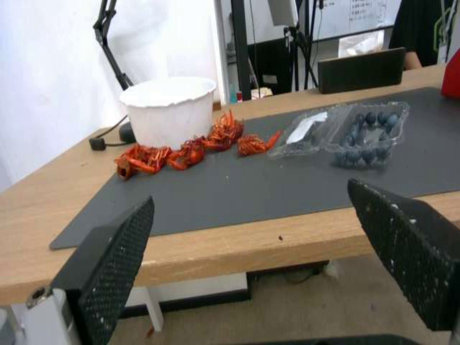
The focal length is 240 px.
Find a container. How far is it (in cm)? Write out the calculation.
Pixel: (170, 109)
Edges: (127, 113), (211, 113)
Size in pixels = 211 - 127 = 84 px
True size: about 18.1 cm
Distance = focal length * true size / size in pixels = 240 * 18.1 / 84 = 51.7 cm
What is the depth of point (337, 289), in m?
1.139
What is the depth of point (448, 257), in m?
0.067
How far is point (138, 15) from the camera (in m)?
0.774
